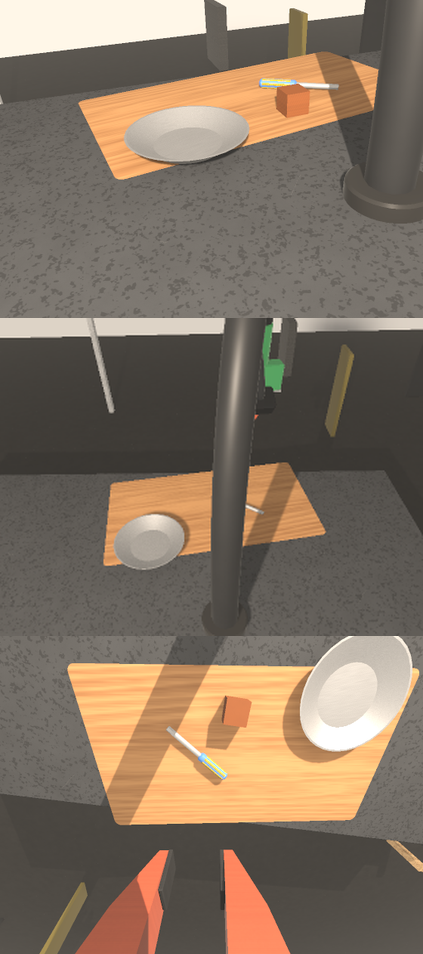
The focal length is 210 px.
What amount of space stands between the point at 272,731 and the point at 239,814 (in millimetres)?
184

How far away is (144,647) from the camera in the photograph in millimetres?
307

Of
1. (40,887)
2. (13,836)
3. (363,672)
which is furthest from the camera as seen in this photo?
(40,887)

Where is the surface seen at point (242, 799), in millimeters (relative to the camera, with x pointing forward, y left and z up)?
(439, -67, -11)

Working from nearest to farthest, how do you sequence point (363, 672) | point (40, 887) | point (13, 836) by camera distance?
point (363, 672), point (13, 836), point (40, 887)

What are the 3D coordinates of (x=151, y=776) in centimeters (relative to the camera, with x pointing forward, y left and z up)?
(40.6, 11.4, 3.5)

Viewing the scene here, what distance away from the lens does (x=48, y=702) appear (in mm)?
339

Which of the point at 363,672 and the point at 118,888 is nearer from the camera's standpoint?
the point at 363,672

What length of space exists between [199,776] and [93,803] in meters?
0.226

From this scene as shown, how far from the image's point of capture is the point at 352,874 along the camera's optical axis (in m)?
2.024

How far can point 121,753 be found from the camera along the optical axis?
0.382 m

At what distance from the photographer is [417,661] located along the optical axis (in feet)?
1.059

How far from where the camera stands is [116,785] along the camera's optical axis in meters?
0.413

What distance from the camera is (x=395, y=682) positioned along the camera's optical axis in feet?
1.057

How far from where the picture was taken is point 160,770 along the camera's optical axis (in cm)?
40.1

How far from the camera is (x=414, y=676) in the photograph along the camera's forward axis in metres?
0.331

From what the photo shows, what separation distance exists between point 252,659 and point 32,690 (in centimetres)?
33.6

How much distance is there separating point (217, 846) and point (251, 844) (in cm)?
29.4

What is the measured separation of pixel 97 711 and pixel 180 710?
132 millimetres

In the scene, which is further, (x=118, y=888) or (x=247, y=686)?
(x=118, y=888)

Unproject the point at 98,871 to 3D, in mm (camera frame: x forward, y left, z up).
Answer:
(1886, 1023, -698)

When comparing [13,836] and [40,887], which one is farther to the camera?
[40,887]

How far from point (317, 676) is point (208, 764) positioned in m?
0.212
